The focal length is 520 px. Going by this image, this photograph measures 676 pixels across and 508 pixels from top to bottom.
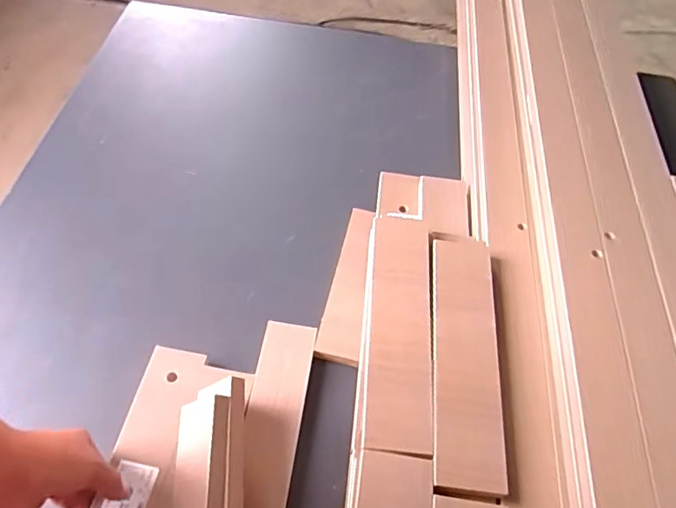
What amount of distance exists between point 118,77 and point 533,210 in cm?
74.0

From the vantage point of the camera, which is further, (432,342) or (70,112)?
(70,112)

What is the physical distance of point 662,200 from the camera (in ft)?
2.020

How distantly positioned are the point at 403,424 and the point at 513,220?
28.9 centimetres

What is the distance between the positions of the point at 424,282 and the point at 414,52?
23.38 inches

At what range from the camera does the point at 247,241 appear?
73.3 centimetres

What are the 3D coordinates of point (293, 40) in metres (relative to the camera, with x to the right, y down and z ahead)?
(-0.079, -0.374, 0.916)

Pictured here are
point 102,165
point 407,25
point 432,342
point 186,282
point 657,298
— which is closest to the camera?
point 432,342

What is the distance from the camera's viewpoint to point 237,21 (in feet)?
3.285

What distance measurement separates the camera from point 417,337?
0.486 metres

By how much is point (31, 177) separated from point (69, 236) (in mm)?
126

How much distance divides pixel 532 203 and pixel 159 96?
0.637m

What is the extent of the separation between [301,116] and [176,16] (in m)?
0.421

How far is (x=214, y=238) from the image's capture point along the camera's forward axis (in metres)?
0.736

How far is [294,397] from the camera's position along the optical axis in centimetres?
57.8

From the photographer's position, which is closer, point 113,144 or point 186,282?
point 186,282

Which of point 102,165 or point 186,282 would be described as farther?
point 102,165

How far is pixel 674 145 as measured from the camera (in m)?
0.973

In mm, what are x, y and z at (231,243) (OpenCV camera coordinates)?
(-150, -14, 733)

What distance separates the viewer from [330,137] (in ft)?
2.667

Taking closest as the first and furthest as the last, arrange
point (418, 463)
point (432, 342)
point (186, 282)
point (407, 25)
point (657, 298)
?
point (418, 463) → point (432, 342) → point (657, 298) → point (186, 282) → point (407, 25)

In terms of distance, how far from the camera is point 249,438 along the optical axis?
1.821 ft

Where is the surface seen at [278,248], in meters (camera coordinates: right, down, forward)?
(-0.083, -0.008, 0.727)
